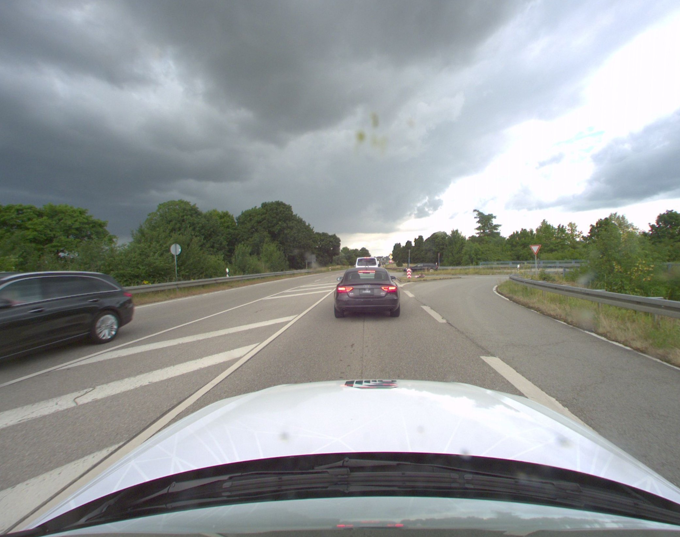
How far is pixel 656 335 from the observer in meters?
5.24

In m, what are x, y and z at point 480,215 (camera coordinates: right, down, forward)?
(23.89, -8.83, 51.45)

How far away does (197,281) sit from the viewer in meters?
18.7

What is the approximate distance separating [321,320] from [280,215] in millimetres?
44779

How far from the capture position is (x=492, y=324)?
722 centimetres

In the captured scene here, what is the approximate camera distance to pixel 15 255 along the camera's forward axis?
11.6 m

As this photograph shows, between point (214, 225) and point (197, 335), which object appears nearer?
point (197, 335)

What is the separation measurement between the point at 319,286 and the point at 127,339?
14706 millimetres

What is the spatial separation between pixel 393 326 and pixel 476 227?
52068 mm

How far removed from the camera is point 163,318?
32.3 feet

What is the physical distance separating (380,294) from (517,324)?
10.8 feet

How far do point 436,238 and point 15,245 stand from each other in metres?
72.5

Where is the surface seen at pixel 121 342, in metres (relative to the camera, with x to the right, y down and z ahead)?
(-4.33, 1.46, 6.79)

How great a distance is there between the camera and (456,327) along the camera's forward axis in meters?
7.03

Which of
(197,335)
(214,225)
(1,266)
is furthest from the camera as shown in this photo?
(214,225)

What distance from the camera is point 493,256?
1841 inches

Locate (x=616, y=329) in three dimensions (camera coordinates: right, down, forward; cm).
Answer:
(550, 120, 588)

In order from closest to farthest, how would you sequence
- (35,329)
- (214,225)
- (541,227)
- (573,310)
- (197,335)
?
(35,329), (197,335), (573,310), (214,225), (541,227)

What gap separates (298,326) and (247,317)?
2.41m

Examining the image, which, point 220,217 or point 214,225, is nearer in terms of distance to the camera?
point 214,225

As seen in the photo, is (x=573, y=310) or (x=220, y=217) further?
(x=220, y=217)

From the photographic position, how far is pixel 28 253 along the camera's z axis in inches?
501

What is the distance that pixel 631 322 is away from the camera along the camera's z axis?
6345 mm
